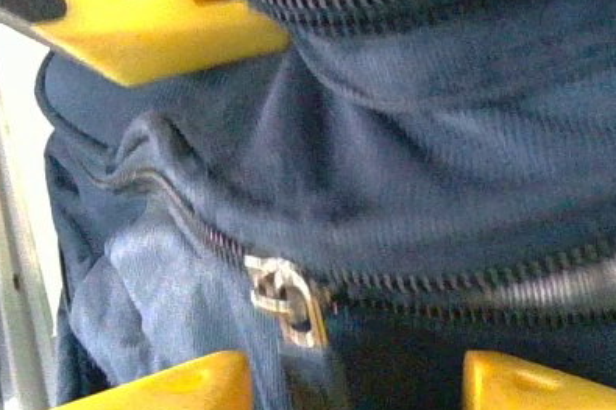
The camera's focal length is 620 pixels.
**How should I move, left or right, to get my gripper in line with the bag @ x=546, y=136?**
right

